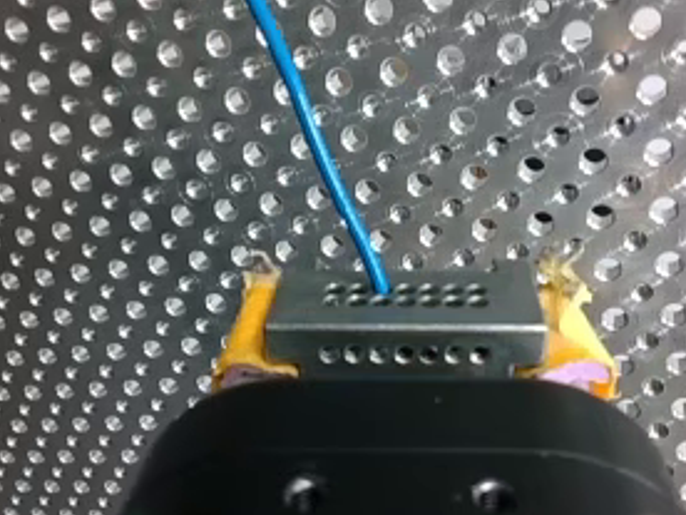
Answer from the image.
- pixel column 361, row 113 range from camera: 28.6 centimeters
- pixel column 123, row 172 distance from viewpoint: 33.5 centimeters
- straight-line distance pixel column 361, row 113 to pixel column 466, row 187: 4.9 centimeters
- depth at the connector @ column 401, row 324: 11.0 centimeters
